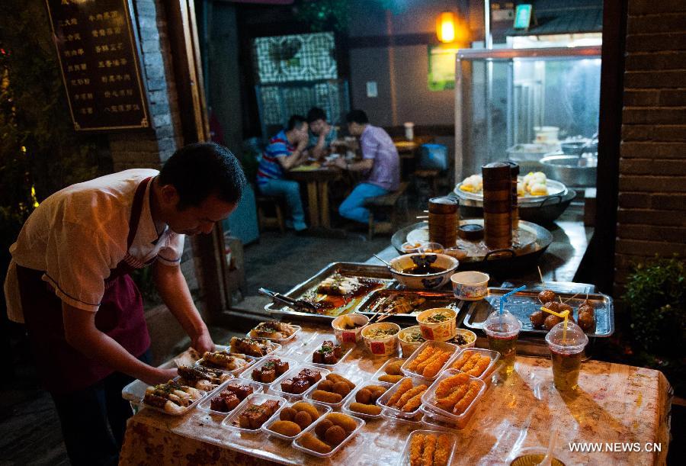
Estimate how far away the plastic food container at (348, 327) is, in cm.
299.2
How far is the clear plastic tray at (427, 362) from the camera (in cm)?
270.5
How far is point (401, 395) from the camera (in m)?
2.376
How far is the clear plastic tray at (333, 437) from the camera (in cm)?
218.4
